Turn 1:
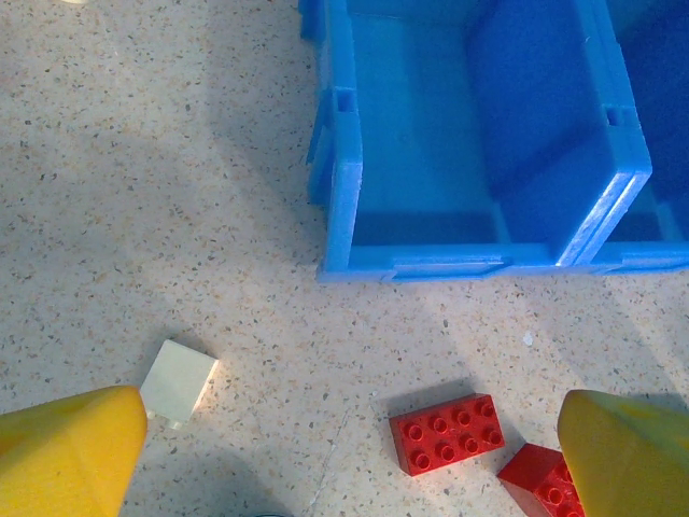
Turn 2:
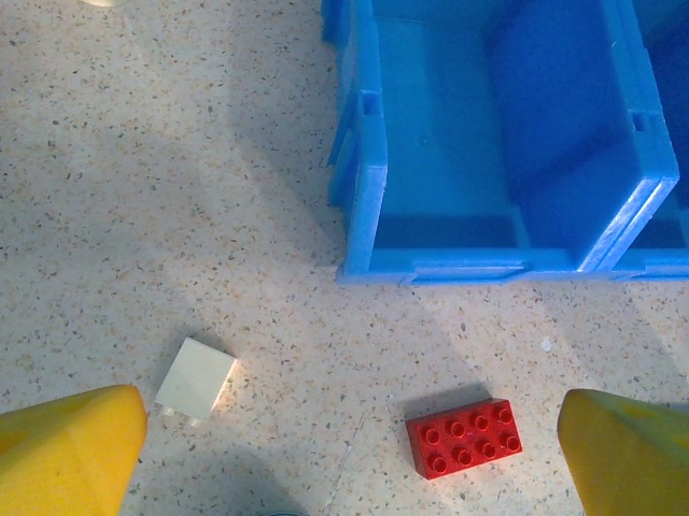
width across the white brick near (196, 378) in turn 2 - 3.2 centimeters
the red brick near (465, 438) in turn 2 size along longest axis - 6.6 centimeters
